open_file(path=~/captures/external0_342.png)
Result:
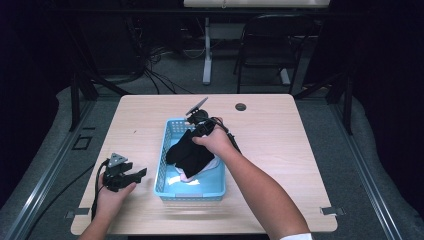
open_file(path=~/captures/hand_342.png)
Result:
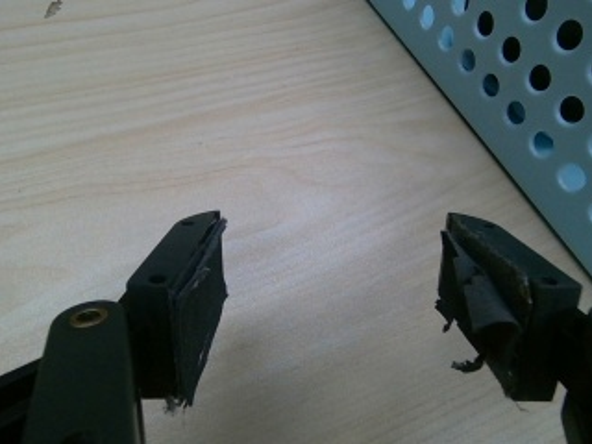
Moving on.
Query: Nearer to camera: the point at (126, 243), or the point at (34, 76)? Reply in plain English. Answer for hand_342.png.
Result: The closer one is the point at (126, 243).
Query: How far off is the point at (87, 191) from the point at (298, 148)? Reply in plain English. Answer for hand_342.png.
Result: Looks like 0.079m.
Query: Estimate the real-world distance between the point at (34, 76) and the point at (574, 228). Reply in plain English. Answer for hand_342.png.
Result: ~0.216m
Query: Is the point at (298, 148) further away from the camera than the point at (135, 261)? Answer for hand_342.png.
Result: Yes
